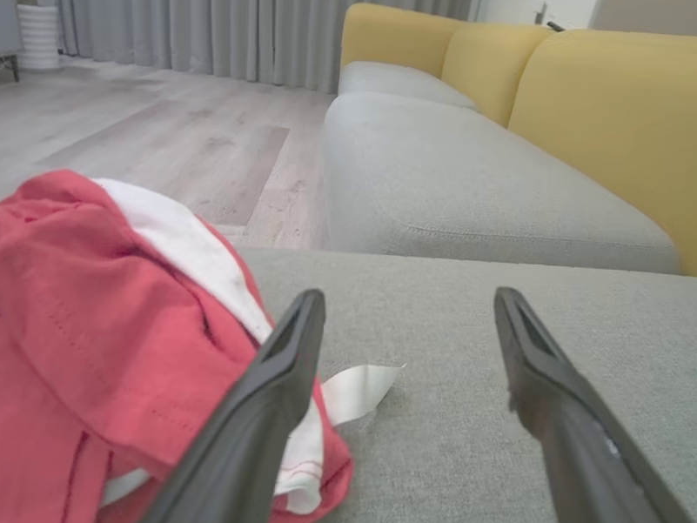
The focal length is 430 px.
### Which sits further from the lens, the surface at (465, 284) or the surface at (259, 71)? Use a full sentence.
Comparing the surface at (465, 284) and the surface at (259, 71), the more distant object is the surface at (259, 71).

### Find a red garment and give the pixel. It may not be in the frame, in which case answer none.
(69, 354)

